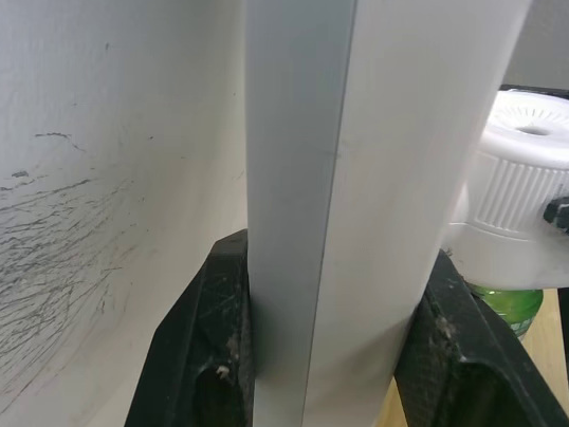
true distance the point at (349, 409) to the point at (43, 187): 8.5 centimetres
sensor-to-point at (349, 409) distance: 7.9 centimetres
the point at (329, 412) or the point at (88, 304) in front: the point at (329, 412)
3D dist the point at (273, 243) to the point at (222, 285): 1.4 centimetres
nearest to cam (the point at (222, 285)|the point at (68, 104)): the point at (222, 285)
